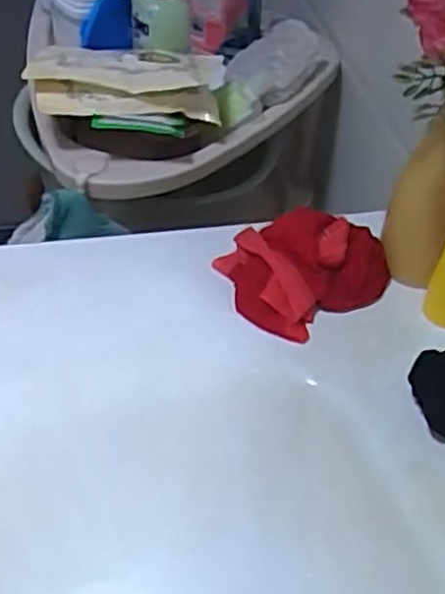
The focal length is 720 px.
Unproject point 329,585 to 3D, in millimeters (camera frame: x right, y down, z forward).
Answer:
(73, 196, 485)

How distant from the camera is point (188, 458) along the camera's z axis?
51.5cm

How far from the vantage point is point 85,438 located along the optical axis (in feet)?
1.66

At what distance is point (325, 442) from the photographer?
20.00 inches

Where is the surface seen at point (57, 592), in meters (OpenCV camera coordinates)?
(-0.105, 0.188, 0.471)

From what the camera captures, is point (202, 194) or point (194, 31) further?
point (194, 31)

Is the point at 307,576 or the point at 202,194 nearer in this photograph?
the point at 307,576

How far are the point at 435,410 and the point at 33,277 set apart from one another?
0.32m

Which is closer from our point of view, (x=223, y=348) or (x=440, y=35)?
(x=440, y=35)

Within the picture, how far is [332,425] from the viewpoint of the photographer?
1.674 ft

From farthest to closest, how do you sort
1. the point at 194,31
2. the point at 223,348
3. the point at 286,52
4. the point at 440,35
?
the point at 194,31 → the point at 286,52 → the point at 223,348 → the point at 440,35

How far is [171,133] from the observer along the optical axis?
0.66 m

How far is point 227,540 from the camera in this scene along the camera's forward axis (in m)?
0.50

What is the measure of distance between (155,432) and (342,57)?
1.875 feet

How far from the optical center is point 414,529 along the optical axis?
473 mm

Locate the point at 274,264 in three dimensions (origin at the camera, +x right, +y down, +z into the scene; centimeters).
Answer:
(4.0, -2.5, 55.0)

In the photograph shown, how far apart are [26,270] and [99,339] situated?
87mm

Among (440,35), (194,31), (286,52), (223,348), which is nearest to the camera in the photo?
(440,35)

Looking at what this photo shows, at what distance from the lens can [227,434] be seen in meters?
0.52

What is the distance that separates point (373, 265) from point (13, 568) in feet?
1.10

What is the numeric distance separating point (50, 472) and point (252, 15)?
1.963ft

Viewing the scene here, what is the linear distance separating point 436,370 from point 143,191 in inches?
12.67

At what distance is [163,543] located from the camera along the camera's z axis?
497 millimetres
